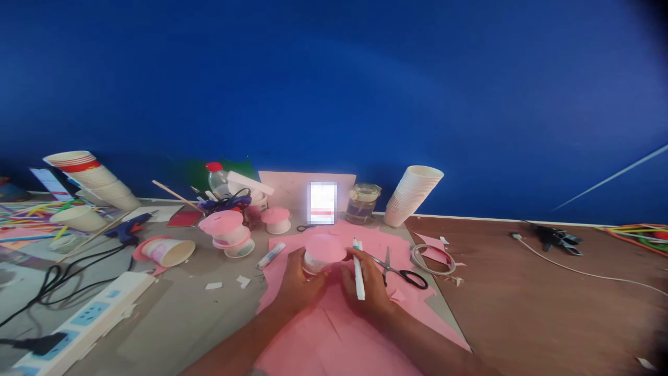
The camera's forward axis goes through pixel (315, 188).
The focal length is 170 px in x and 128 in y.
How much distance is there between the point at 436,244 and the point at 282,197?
0.452m

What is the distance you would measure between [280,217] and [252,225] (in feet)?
0.364

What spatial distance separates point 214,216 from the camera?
0.325m

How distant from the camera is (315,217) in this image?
0.491 m

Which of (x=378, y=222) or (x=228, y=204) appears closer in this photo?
(x=228, y=204)

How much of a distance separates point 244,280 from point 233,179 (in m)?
0.294

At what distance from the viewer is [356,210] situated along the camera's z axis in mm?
444

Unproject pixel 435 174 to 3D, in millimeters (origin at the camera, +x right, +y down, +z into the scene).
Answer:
(250, -38, 347)

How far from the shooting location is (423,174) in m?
0.344

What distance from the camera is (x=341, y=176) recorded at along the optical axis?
1.440 feet

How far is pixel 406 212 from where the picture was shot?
17.02 inches

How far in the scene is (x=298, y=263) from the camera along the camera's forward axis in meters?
0.308

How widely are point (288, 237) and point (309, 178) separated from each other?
0.220 m

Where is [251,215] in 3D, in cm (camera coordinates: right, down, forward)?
(-19.7, 11.3, 51.2)

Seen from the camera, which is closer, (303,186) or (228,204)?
(228,204)

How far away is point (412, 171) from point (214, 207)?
451mm

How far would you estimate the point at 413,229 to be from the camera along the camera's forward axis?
0.476 metres

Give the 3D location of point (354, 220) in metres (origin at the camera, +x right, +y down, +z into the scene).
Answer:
(0.113, 0.125, 0.486)

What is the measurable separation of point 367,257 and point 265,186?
329mm

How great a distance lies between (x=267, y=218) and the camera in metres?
0.423
